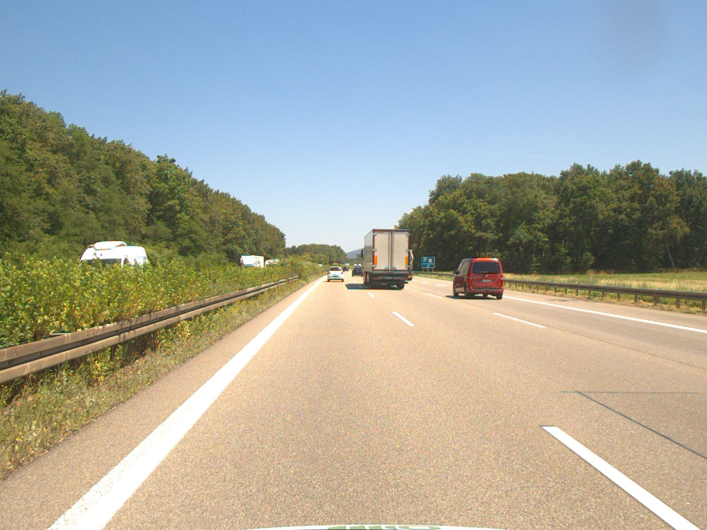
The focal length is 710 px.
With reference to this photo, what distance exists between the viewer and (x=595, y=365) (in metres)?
11.3

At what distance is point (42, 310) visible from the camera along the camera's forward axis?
8.27 meters

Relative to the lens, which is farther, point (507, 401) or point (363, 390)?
point (363, 390)

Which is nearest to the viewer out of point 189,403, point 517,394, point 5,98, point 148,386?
point 189,403

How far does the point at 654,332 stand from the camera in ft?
55.6

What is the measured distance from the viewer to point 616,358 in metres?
12.2

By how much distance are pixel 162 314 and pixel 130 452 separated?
6774mm

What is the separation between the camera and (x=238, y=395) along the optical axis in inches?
328

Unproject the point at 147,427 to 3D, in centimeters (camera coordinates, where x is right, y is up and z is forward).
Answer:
(-194, -146, 671)

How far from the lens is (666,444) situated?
6.29 meters

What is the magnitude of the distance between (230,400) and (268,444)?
2.06 meters

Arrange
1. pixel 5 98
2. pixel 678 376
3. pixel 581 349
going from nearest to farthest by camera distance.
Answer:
1. pixel 678 376
2. pixel 581 349
3. pixel 5 98

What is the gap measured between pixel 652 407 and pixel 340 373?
163 inches

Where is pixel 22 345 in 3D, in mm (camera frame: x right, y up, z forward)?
(-3154, -732, 6772)

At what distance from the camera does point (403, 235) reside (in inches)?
1901

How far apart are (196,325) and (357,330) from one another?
4037 mm

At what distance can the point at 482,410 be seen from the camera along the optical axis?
7754 millimetres

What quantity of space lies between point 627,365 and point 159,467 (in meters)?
8.34

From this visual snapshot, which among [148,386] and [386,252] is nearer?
[148,386]

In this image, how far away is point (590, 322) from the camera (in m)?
20.1

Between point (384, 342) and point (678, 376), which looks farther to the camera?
point (384, 342)

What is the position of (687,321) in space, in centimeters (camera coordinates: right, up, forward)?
(950, -154, 2041)

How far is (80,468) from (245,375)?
4684 mm
